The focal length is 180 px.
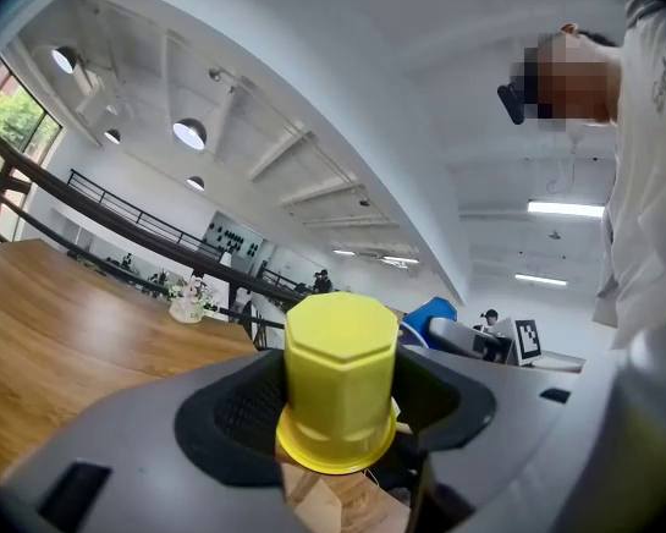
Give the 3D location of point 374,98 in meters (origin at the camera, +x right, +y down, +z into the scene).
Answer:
(0.396, -1.592, 1.331)

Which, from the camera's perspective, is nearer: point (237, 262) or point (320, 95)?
point (320, 95)

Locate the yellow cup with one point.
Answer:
(340, 360)

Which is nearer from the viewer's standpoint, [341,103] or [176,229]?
[341,103]

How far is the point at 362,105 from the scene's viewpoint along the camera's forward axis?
1260 mm

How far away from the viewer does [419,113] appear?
5.984 ft

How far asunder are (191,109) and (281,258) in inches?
210.36

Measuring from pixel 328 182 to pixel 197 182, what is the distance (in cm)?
352.7

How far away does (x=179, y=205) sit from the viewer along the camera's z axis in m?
4.718

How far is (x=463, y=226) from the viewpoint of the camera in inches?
130.51

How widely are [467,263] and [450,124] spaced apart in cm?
317.2

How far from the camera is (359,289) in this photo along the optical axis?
674.8 centimetres

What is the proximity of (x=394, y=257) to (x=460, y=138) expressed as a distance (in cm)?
392.7

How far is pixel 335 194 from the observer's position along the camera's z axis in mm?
4611

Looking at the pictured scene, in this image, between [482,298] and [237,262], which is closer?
[482,298]

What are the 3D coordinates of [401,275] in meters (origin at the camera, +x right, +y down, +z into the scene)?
(2.273, 0.321, 5.915)

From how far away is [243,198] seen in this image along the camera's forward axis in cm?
582.5

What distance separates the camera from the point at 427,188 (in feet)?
6.886
